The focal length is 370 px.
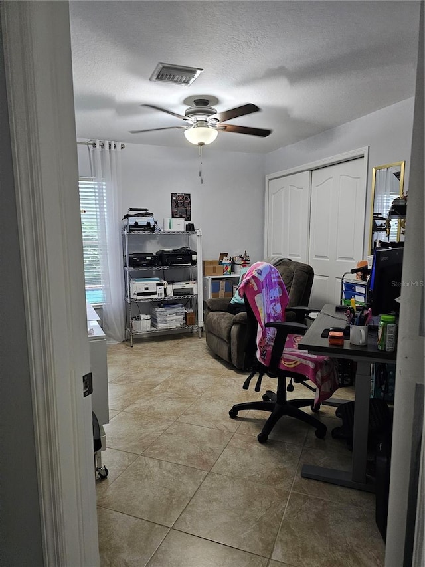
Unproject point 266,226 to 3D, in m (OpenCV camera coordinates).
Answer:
(0.82, -0.86, 5.57)

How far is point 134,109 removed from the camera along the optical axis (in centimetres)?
343

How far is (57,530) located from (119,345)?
12.7ft

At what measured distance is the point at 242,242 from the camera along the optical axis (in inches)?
219

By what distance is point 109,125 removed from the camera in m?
3.94

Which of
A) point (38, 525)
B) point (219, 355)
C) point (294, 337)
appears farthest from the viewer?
point (219, 355)

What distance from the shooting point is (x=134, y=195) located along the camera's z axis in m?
4.91

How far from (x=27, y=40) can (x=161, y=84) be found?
2.33m

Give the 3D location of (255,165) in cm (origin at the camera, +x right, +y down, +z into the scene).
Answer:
(65, -178, 551)

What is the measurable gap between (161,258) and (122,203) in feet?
2.97

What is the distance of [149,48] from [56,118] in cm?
191

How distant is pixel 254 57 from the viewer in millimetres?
2471

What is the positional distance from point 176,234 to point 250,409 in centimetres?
299

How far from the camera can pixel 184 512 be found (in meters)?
1.82

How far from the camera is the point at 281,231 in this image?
5.26m

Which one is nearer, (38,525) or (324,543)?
(38,525)

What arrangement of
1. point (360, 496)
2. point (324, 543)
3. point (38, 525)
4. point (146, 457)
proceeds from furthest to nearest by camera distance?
1. point (146, 457)
2. point (360, 496)
3. point (324, 543)
4. point (38, 525)

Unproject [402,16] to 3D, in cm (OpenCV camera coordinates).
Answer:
(106, -149, 204)

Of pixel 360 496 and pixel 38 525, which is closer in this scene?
pixel 38 525

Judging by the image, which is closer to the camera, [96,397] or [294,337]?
[96,397]

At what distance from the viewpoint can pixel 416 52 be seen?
2.42 metres

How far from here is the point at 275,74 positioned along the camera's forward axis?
2746 mm

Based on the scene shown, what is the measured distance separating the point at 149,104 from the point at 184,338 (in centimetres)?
299
